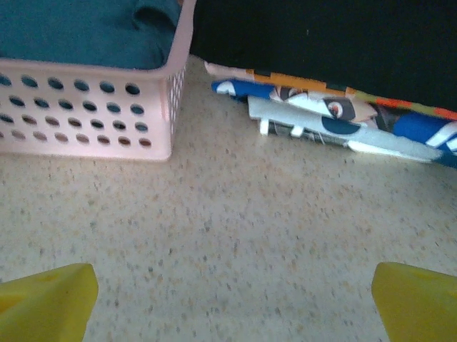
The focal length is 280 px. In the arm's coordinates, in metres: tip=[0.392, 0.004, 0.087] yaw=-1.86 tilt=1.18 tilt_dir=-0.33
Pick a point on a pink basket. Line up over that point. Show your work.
Pink basket: at (86, 113)
Spot straight below the gripper: (221, 328)
Offset right in the image ≈ -0.090 m
Offset up in the image ≈ 0.108 m
Image right, in the arm's axes = (cos(yaw), sin(yaw)) = (cos(-1.86), sin(-1.86)) = (-0.285, -0.958)
Image up, in the arm's axes = (-sin(yaw), cos(yaw)) = (0.958, -0.285)
Move = offset right × image right + offset up × image up = -0.090 × (-0.285, -0.958) + 0.108 × (0.958, -0.285) = (0.129, 0.055) m
Target = tip + move = (0.392, 0.004) + (0.129, 0.055) = (0.521, 0.059) m
Length of the move = √(0.129² + 0.055²) = 0.140 m
Lined up already (within 0.02 m)? 0.140 ≥ 0.02, so no
